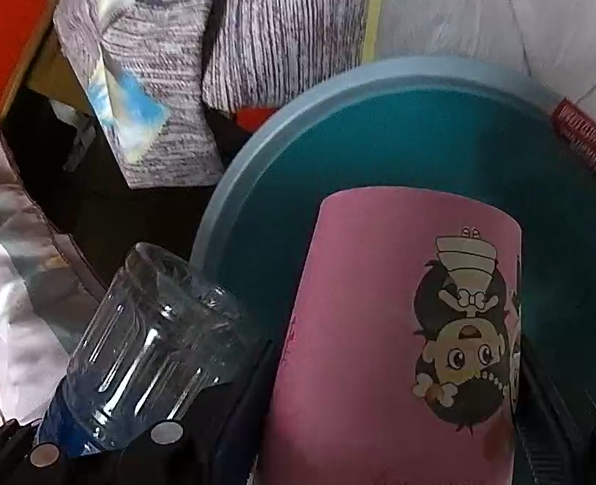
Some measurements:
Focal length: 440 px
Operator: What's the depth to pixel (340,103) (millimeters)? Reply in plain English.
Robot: About 214 millimetres from the camera.
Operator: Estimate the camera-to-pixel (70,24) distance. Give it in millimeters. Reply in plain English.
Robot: Maybe 328 millimetres.
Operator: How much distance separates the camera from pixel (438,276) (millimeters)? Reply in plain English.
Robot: The depth is 84 millimetres.
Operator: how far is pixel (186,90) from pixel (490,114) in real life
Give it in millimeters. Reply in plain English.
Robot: Around 166 millimetres.
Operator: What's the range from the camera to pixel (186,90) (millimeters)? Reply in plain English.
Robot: 240 millimetres, roughly.
